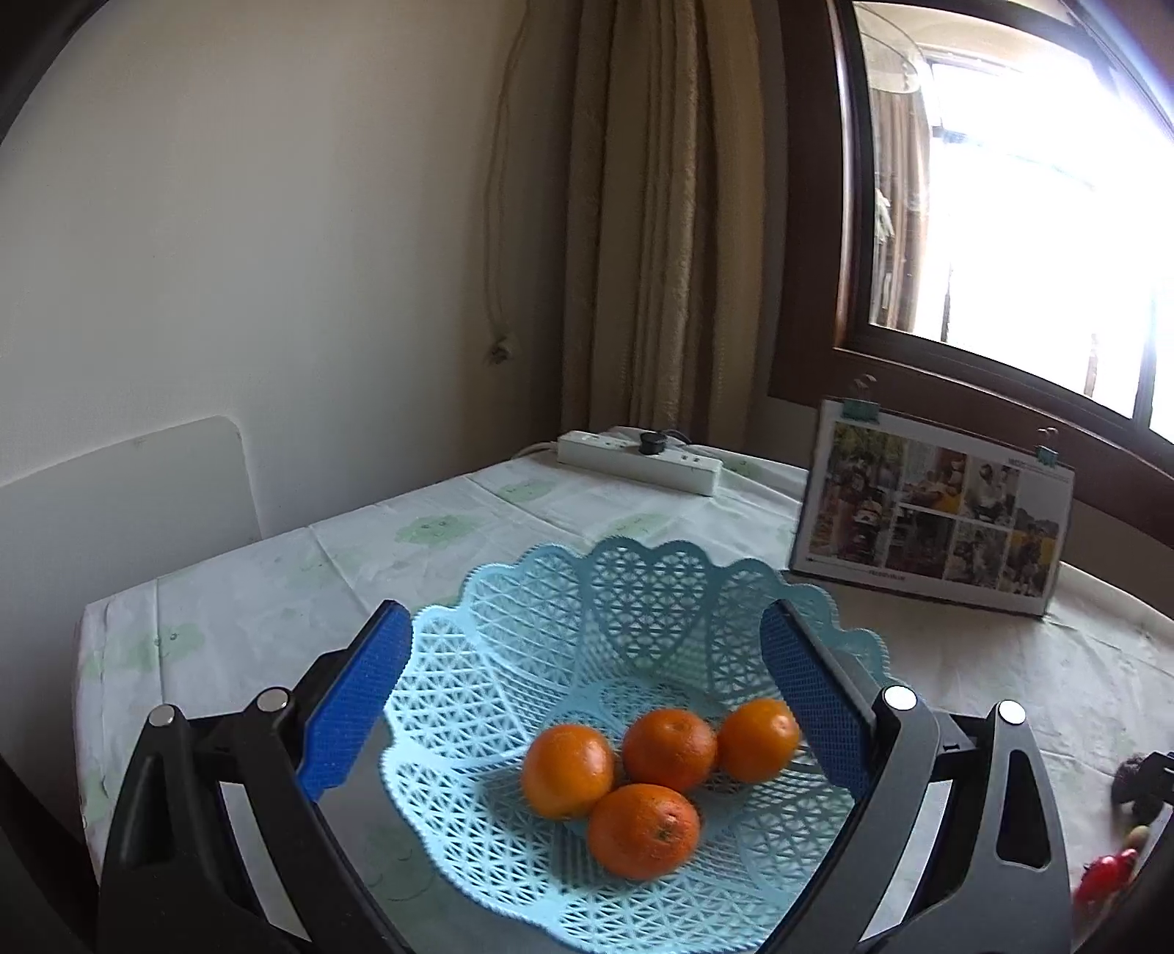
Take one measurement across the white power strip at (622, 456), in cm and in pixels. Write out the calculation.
Actual span ≈ 18.7 cm
Opposite edges: (557, 442), (719, 477)
Span in the image = √((719 − 557)² + (477 − 442)²) = 166 px
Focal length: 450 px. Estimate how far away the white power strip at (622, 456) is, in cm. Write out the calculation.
Depth = focal length × actual span ÷ span in the image = 450 × 18.7 ÷ 166 = 50.7 cm
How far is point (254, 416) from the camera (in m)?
0.50
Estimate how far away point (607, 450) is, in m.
0.50
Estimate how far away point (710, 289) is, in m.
0.70
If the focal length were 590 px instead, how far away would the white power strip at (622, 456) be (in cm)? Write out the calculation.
Depth = focal length × actual span ÷ span in the image = 590 × 18.7 ÷ 166 = 66.5 cm
